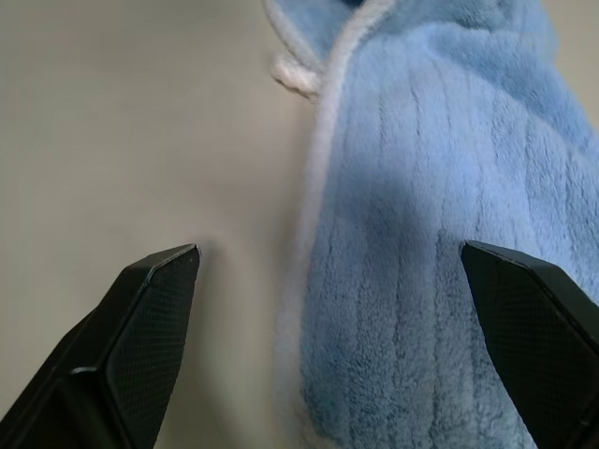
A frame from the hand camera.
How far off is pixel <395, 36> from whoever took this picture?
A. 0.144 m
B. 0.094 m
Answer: A
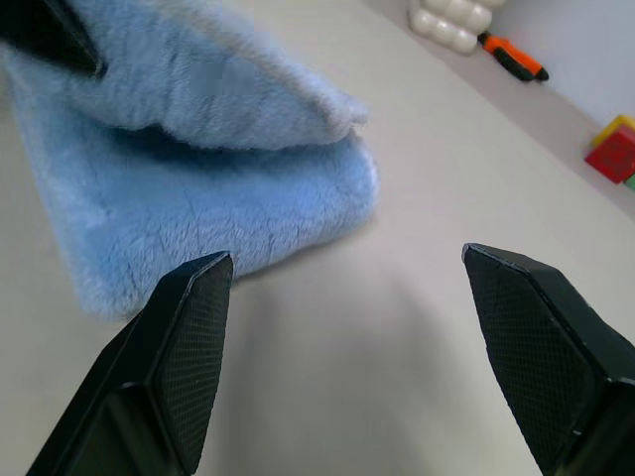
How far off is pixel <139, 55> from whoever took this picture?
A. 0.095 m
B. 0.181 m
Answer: A
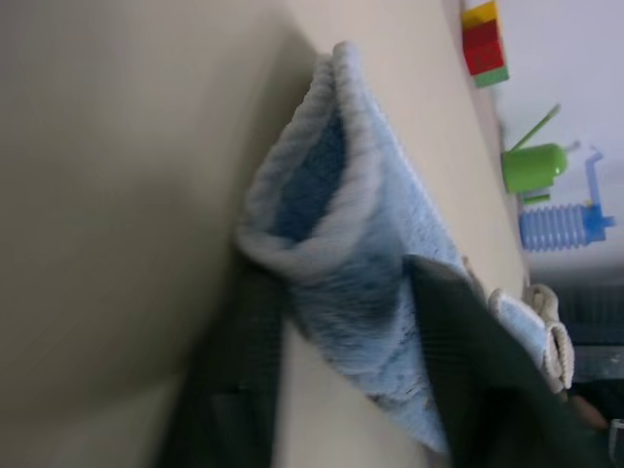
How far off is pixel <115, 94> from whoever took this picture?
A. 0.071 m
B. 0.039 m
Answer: A
